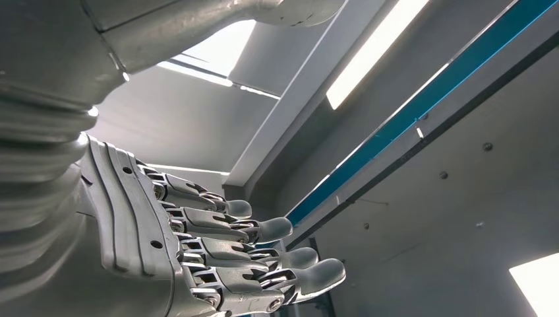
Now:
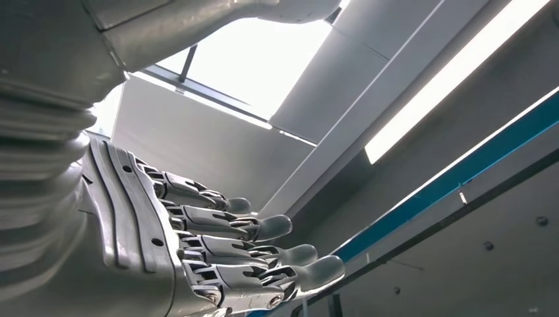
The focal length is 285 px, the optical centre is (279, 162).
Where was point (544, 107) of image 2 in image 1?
[487, 36]
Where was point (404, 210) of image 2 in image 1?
[366, 150]
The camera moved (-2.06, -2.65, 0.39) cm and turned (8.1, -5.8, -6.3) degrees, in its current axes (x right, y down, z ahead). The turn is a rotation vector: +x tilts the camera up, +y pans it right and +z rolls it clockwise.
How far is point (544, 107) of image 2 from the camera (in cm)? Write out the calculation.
In image 1: (487, 36)
Lens distortion: small
With the camera's turn undone = (487, 36) rotated by (-8.1, 5.8, 6.3) degrees = (535, 99)
Parallax in x = 535 - 544 = -9 px, too small to triangulate
Depth ~ 73.3 cm
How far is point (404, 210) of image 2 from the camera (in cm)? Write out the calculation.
In image 1: (366, 150)
Lens distortion: small
With the camera's turn undone = (366, 150) rotated by (-8.1, 5.8, 6.3) degrees = (398, 202)
Parallax in y = 202 - 210 = -8 px, too small to triangulate
Depth ~ 98.4 cm
